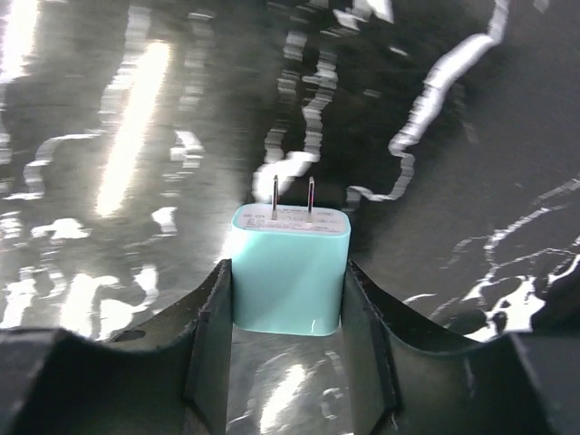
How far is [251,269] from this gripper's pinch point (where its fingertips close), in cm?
2.5

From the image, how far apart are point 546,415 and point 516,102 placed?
127 mm

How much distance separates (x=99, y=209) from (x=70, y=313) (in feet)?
0.205

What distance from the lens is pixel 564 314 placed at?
160 millimetres

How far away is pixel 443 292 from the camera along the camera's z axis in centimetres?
15.9

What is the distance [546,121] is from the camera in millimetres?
129

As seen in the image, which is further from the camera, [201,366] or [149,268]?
[149,268]

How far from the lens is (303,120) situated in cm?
13.4

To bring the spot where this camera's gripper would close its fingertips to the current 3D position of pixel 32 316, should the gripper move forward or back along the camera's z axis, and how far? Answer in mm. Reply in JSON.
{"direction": "forward", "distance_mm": 30}

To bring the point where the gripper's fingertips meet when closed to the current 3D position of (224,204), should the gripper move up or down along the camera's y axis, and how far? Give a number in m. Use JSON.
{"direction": "up", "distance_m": 0.026}

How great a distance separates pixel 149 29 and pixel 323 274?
0.106 m

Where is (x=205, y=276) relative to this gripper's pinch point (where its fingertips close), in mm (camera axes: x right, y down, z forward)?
(-39, 6, 14)

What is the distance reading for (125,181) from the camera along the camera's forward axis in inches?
5.80

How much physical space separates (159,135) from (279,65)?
0.178ft

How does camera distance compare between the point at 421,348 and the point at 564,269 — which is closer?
the point at 421,348

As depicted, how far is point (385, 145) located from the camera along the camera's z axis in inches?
5.34

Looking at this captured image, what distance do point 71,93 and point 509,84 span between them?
163 millimetres

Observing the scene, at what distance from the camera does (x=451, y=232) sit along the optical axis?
0.148 m

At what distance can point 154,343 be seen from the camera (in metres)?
0.067

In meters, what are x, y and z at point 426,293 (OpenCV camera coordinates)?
(0.060, 0.032, 0.159)

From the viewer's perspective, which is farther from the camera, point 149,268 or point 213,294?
point 149,268

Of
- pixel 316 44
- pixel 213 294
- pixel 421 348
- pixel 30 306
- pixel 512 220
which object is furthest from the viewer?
pixel 30 306

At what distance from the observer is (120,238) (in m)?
0.158

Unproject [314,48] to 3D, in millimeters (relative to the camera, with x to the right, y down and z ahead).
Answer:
(7, -61, 124)

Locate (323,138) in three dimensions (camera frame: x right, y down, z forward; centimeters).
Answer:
(1.1, -3.2, 13.6)

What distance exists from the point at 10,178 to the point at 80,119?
0.045 meters

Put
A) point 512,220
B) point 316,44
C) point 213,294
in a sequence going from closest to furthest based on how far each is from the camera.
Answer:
point 213,294
point 316,44
point 512,220
